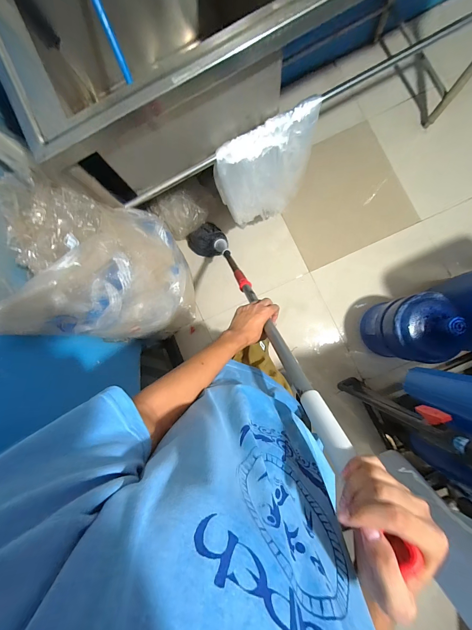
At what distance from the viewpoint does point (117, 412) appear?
0.885 feet

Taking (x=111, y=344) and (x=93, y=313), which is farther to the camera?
(x=111, y=344)

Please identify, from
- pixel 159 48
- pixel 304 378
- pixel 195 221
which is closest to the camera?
pixel 304 378

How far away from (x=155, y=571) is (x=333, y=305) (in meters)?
1.413

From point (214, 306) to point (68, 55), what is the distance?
3.233 ft

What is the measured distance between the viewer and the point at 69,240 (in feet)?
2.053

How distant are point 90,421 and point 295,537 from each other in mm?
209

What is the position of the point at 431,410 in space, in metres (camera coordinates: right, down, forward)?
(0.410, 0.200, 0.561)

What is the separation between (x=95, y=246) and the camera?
619 mm

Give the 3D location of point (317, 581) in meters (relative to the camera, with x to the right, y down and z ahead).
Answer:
(0.064, 0.208, 0.209)

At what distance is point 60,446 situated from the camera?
0.211 m

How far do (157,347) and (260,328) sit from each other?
886 mm

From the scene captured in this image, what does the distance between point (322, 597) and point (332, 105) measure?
5.829 ft

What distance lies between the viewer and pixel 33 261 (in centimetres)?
57.0

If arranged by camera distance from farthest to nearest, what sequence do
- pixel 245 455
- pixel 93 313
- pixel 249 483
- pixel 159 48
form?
pixel 159 48, pixel 93 313, pixel 245 455, pixel 249 483

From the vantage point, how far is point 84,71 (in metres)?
0.839

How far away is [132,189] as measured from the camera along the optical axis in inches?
32.89

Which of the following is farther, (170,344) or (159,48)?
(170,344)

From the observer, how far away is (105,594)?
12.6cm

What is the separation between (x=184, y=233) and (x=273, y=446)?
1161 mm

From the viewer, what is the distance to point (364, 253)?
1.321 meters

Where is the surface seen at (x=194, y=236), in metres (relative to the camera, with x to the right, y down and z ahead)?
(-0.212, -0.397, 1.357)
